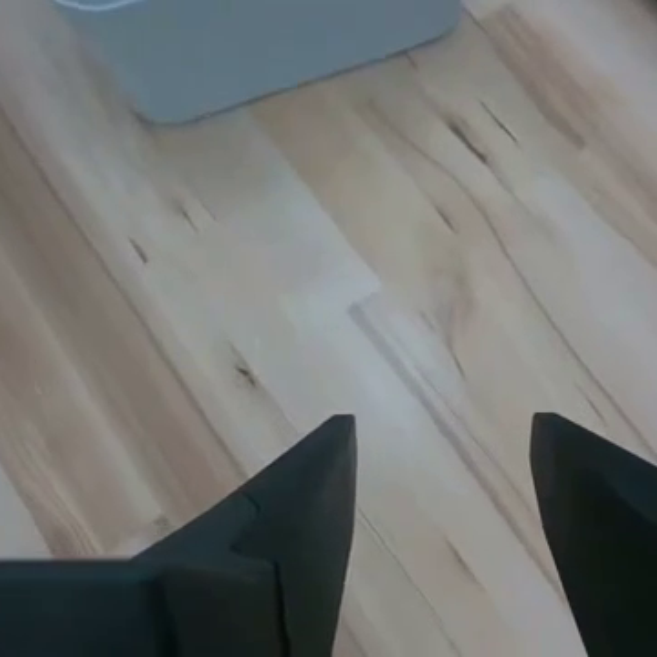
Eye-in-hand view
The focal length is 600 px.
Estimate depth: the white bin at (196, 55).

About 24.8 centimeters

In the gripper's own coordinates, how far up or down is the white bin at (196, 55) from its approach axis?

Up 7.7 centimeters

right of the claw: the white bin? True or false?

False

